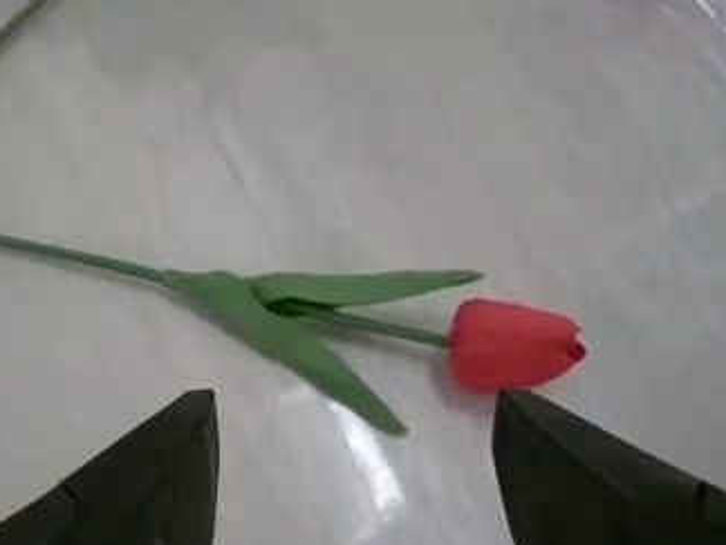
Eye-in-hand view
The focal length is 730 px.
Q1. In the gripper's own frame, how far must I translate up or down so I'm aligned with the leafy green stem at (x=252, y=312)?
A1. 1.7 inches down

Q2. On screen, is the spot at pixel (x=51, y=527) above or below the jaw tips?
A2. below

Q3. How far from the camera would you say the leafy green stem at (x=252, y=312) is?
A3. 10.7 inches

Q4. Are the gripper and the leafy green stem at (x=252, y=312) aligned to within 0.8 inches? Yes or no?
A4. no

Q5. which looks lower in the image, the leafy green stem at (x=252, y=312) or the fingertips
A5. the fingertips

